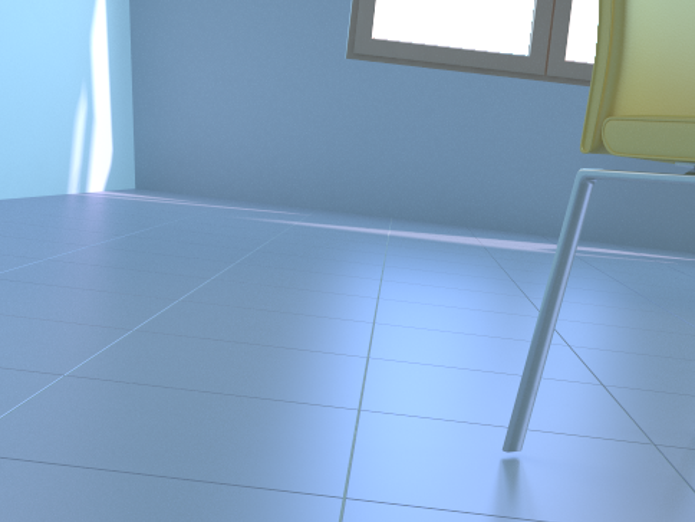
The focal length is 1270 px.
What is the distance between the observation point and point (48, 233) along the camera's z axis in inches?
129

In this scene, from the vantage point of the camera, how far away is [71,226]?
357cm

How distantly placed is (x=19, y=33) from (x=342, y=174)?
6.64 feet

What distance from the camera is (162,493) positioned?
1085 mm

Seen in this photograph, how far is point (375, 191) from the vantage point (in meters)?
5.95

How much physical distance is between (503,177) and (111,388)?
4579 millimetres

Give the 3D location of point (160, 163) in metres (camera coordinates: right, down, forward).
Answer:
(-0.88, -0.46, 5.98)

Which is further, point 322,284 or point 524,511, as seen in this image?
point 322,284

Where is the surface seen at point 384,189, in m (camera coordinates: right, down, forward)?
(0.17, -0.34, 5.95)

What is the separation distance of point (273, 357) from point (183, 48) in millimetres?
4317

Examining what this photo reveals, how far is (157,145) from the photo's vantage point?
5.98 m

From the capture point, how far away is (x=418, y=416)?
1.52 m

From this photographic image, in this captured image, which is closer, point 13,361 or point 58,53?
point 13,361

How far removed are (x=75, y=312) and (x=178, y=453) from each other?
849 millimetres

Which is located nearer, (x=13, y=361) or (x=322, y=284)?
(x=13, y=361)

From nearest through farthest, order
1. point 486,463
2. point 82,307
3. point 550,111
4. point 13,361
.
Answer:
point 486,463
point 13,361
point 82,307
point 550,111

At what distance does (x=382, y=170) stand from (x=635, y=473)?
4.64 m

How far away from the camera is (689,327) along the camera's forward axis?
2802mm

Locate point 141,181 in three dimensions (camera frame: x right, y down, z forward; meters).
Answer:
(-0.97, -0.37, 5.99)

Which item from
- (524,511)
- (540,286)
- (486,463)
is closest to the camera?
(524,511)

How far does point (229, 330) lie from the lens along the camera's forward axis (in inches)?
79.7

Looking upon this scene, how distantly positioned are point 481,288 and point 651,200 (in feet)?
9.79

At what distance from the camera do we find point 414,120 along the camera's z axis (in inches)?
233
